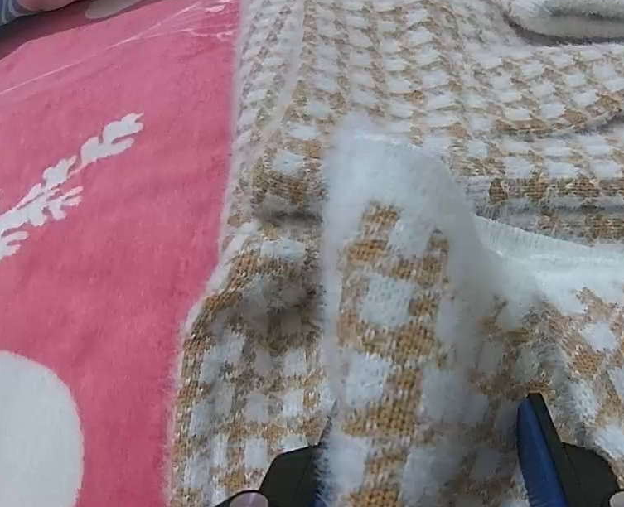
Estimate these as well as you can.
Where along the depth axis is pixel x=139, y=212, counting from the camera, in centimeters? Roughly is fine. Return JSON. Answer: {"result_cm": 19}
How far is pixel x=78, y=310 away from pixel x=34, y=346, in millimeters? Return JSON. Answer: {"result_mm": 22}
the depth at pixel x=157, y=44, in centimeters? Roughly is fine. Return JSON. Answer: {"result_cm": 31}
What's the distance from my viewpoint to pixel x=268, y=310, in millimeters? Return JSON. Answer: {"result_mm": 132}
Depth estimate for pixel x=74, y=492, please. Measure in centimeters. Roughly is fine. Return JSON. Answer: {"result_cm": 13}
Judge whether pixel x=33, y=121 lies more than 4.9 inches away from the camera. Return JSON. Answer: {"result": true}
